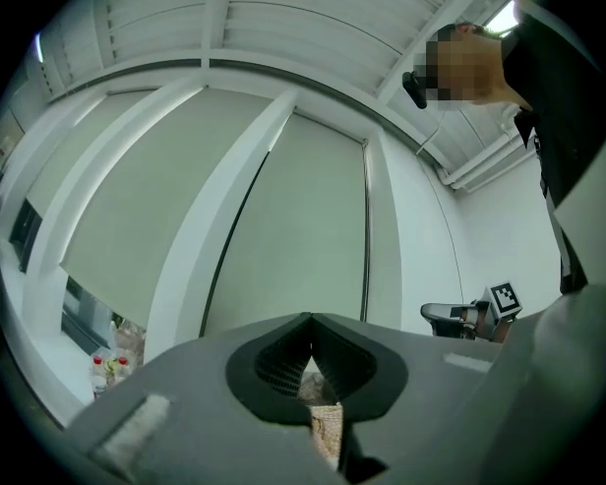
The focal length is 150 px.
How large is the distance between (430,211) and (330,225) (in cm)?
79.4

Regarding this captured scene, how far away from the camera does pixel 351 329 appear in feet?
0.256

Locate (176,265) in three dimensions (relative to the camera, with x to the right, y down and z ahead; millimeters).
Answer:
(-323, 58, 312)

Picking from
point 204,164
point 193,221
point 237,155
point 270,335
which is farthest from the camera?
point 204,164

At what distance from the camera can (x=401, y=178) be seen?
84.2 cm

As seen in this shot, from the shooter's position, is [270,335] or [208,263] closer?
[270,335]

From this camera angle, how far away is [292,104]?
0.869 meters

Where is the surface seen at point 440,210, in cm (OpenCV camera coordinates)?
(114.5, -27.4, 96.2)

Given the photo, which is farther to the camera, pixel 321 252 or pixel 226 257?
pixel 321 252

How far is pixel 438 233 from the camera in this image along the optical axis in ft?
2.652

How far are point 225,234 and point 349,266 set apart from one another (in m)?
0.601

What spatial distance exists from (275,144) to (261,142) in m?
0.324

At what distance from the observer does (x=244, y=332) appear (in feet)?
0.252

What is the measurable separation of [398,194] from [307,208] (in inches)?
21.37

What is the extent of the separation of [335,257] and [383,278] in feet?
0.850

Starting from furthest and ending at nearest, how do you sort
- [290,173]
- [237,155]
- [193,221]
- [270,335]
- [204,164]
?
[290,173]
[204,164]
[237,155]
[193,221]
[270,335]

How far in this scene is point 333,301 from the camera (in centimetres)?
66.2

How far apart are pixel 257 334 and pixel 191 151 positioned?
89.8cm

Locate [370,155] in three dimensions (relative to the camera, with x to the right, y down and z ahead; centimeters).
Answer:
(55.7, -72.1, 106.7)

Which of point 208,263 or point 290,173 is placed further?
point 290,173

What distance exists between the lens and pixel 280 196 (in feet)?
2.397

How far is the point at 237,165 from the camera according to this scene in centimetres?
45.6

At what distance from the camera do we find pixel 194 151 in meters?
0.584
